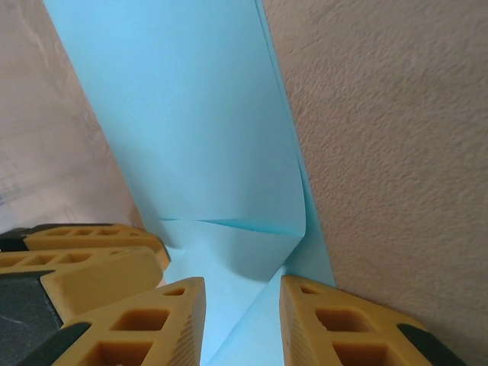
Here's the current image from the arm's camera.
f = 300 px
Question: Approach-axis distance from fingertips to the paper at <180, 79>, please. (in inches) Answer in JSON.
Answer: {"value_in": 0.9}

Question: Lateral shift needed to align the end effector with the paper at <180, 79> (inches)? Answer in JSON. Positive means right.
Answer: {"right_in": -0.8}

Question: wrist view, how much up or down to line the jaws with the paper at <180, 79> (inches)? Answer in JSON. Use signs: + is down.
Answer: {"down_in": -2.3}

